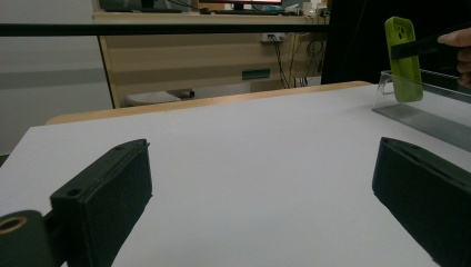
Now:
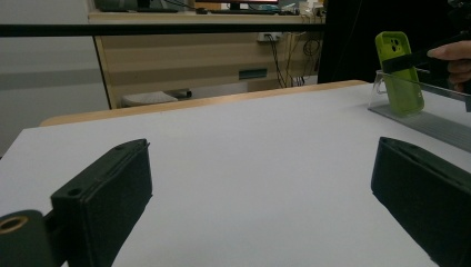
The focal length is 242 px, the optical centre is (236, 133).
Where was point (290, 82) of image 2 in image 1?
[293, 83]
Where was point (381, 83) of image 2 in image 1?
[386, 85]
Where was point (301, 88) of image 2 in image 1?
[304, 89]
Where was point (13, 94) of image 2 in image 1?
[19, 92]
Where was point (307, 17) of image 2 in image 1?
[310, 18]
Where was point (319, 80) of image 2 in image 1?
[322, 81]
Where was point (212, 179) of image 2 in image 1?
[217, 178]
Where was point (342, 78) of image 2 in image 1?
[346, 79]
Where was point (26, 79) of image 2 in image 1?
[31, 78]
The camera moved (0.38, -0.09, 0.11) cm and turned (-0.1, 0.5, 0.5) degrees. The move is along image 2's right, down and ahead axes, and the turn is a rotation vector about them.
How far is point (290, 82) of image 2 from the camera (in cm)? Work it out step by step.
Match in image 1: (293, 83)
Lens distortion: small
Corrected for the turn = (293, 83) rotated by (0.1, -0.5, -0.5) degrees = (290, 82)
Disparity in x = 290 - 290 = 0 px, too small to triangulate
Depth by eye ≈ 179.1 cm
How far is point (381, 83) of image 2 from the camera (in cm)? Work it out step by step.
Match in image 1: (386, 85)
Lens distortion: small
Corrected for the turn = (386, 85) rotated by (0.1, -0.5, -0.5) degrees = (383, 84)
Disparity in x = 383 - 381 = 2 px, too small to triangulate
Depth by eye ≈ 42.6 cm
